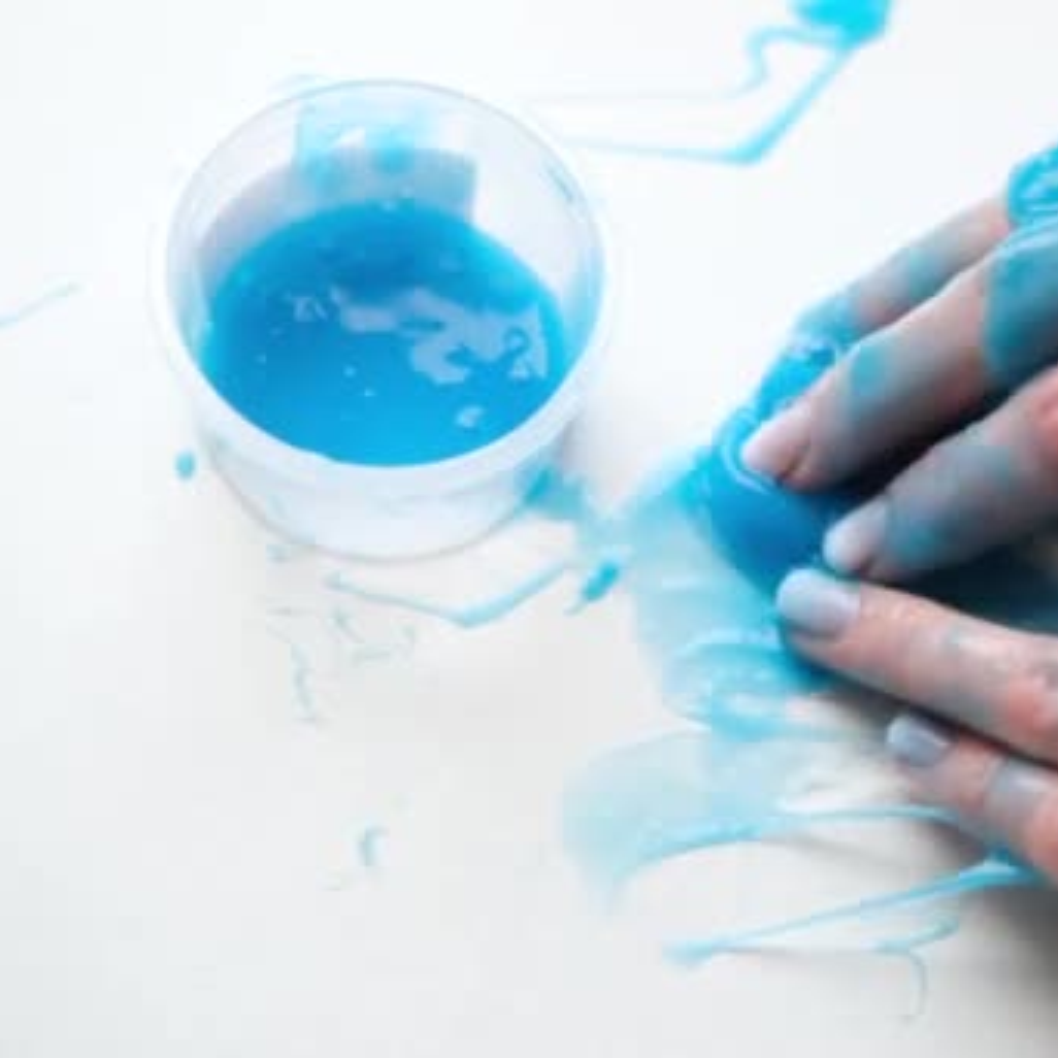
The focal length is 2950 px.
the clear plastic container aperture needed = 6.8 centimetres.
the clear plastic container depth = 45.6 centimetres.
